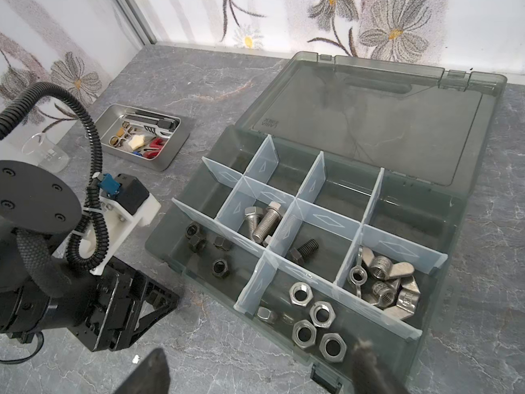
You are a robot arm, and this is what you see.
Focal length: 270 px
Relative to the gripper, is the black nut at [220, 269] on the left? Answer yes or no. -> yes
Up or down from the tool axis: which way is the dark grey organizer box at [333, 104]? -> up
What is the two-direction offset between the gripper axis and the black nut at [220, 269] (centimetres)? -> 4.5 cm left, then 12.6 cm down
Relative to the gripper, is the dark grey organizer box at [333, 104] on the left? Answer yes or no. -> no
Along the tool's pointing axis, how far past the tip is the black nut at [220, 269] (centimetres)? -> 21.4 cm
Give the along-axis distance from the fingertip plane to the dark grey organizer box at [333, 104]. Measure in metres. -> 0.378 m
